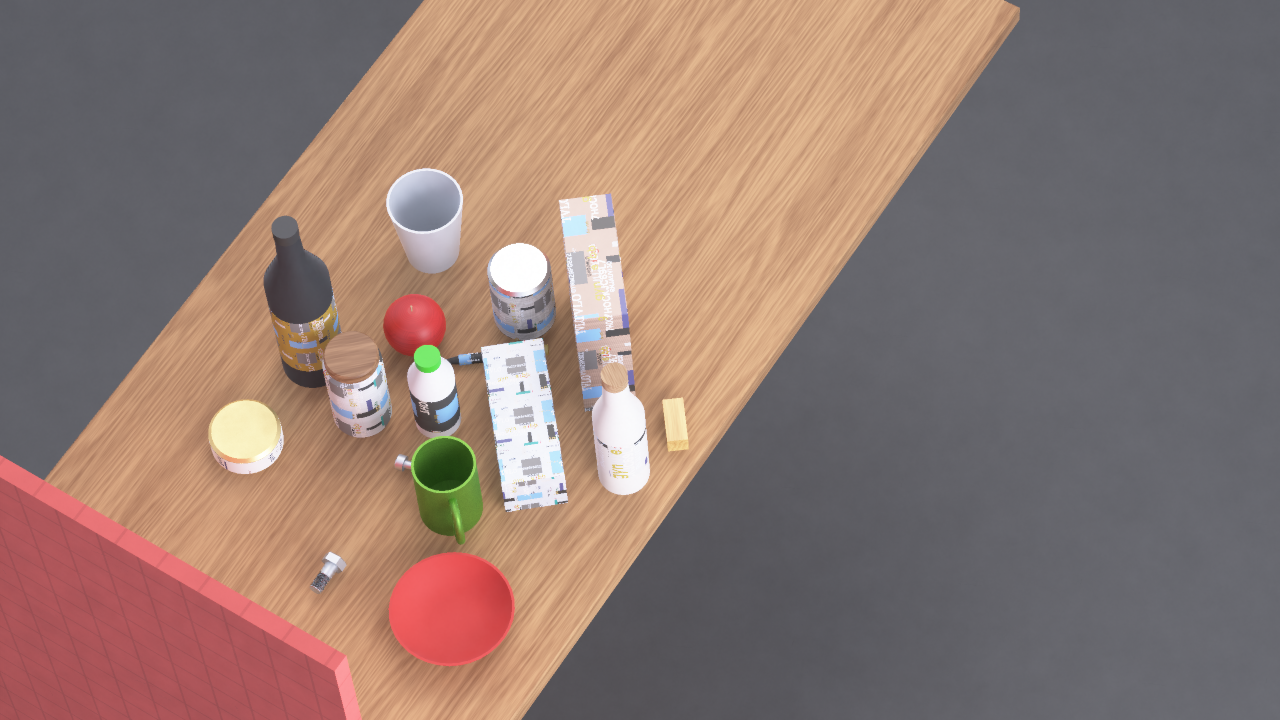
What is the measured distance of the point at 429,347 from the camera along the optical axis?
189.64 inches

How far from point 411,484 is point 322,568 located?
152 mm

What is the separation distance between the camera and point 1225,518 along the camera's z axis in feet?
19.141

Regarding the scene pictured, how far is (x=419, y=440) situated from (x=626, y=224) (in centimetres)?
37.6

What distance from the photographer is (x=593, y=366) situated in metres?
4.845

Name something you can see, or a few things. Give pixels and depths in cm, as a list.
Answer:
- box [596, 291]: 476.8 cm
- bottle [620, 434]: 475.6 cm

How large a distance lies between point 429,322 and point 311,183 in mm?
287

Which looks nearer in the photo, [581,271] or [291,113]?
[581,271]

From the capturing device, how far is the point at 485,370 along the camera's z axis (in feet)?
16.038

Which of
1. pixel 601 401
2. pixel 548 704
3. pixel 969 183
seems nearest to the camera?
pixel 601 401

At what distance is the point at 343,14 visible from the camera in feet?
20.723

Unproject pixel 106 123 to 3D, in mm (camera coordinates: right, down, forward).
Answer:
(-788, -349, 6239)

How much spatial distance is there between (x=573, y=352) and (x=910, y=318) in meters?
1.139

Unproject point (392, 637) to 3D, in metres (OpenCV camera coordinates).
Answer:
(-0.281, 0.316, 4.801)

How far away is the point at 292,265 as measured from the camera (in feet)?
15.640

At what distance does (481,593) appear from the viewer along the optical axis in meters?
4.814

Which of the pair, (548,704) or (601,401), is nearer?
(601,401)

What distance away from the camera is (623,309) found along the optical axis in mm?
4755
